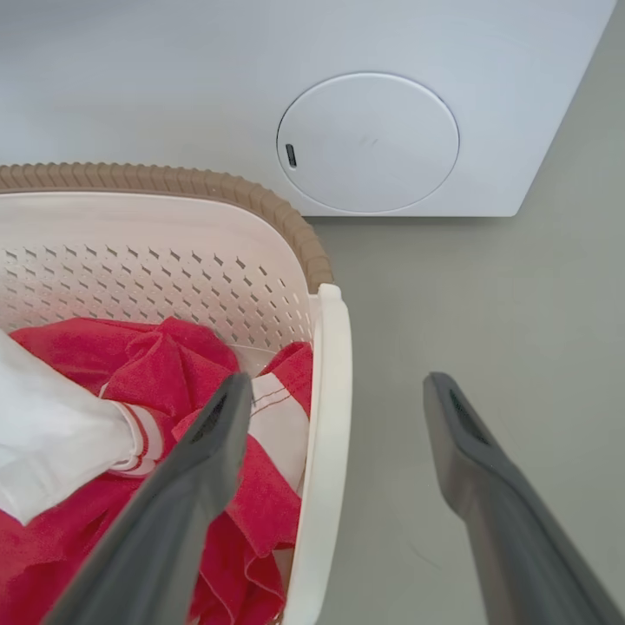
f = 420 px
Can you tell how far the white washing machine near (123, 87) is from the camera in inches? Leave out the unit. 7.4
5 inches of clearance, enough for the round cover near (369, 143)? Yes
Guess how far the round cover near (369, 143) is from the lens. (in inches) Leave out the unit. 8.5
